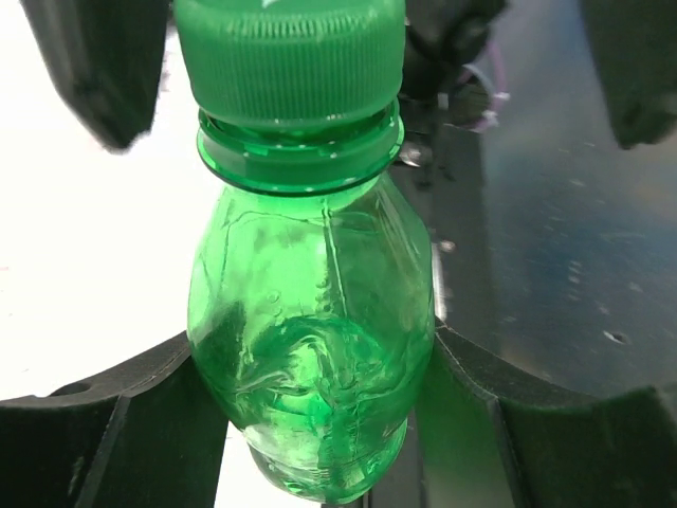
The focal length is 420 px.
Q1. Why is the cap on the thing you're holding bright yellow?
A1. The cap isn't yellow; it's green.

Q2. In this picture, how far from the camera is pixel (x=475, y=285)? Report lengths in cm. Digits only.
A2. 38.6

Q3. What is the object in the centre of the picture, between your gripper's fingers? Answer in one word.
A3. Bottle

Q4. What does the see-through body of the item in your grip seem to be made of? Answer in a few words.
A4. Clear green plastic

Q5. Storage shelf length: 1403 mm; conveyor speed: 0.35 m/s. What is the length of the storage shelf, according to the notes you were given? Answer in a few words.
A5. 1403 mm

